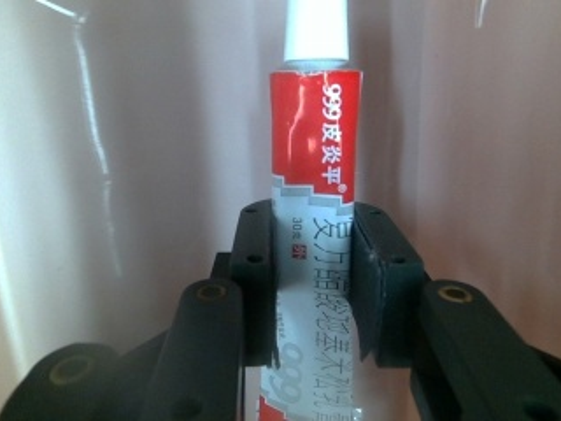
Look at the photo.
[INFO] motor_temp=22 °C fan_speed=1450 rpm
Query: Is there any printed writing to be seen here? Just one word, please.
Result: Yes
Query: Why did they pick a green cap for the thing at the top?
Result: The cap is actually white, not green.
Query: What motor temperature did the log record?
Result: The log recorded a motor temperature of 22 °C.
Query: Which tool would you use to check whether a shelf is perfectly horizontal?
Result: A spirit level
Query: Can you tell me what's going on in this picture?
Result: Black gripper fingers are holding a red and white tube with Chinese lettering, in front of smooth, shiny, pale pinkish walls.
Query: How do the tube at (x=314, y=237) and the spot at (x=169, y=221) compare, which is closer to the camera?
Result: the tube at (x=314, y=237)
